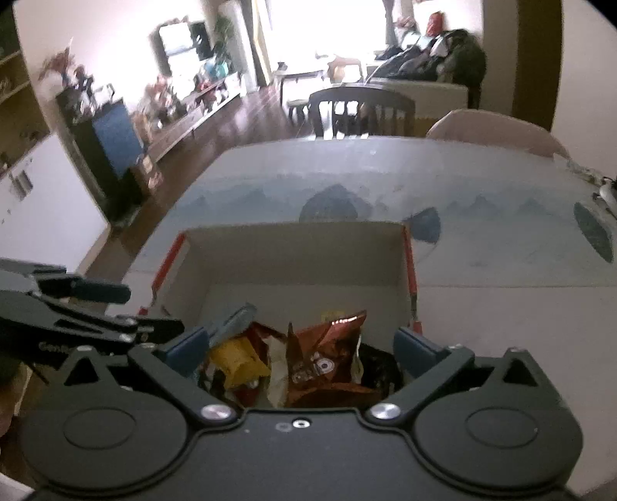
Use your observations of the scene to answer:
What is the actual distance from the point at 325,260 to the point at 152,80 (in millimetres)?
3369

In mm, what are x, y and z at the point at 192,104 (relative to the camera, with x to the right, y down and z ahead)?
(-1377, -1773, 2933)

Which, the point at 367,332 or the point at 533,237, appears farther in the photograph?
the point at 533,237

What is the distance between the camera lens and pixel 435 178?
0.54 meters

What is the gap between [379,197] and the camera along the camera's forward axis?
20.26 inches

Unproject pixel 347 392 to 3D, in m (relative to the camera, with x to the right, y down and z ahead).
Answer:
(0.030, 0.107, 0.197)

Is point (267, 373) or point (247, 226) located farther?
point (247, 226)

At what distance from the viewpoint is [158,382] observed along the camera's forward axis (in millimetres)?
62

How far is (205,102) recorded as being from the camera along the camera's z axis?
3178mm

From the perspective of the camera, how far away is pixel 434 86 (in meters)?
1.62

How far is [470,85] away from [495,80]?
0.24m

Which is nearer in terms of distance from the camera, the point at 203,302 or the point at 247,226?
the point at 247,226

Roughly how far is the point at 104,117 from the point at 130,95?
828 millimetres

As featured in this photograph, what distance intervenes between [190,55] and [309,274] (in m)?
4.02

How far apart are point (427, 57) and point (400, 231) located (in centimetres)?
228.6

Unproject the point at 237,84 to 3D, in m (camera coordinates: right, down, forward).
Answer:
(-1.072, -2.569, 3.807)

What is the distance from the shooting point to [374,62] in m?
2.30

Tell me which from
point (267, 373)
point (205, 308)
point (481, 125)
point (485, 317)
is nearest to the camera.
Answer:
point (267, 373)

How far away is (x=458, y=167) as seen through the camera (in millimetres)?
563

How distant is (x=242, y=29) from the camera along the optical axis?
337.9 cm

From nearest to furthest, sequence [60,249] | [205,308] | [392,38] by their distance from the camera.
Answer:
[205,308] < [60,249] < [392,38]

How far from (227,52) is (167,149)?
228.9cm

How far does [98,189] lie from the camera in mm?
1782
